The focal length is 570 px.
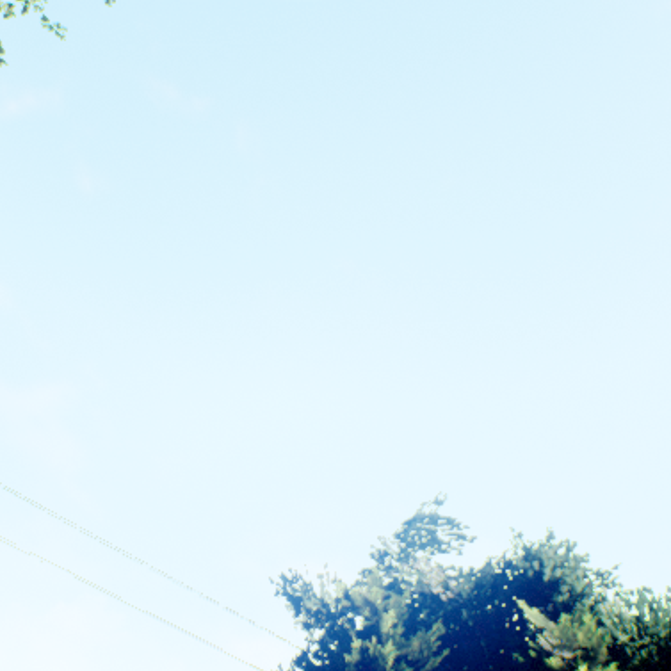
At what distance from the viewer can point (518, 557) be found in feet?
48.7

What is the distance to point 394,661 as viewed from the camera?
11064mm

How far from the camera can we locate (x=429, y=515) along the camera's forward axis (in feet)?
53.4

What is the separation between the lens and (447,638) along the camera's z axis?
44.3ft

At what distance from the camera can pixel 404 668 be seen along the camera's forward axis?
1129 centimetres

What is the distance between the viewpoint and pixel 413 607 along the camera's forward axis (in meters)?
15.8
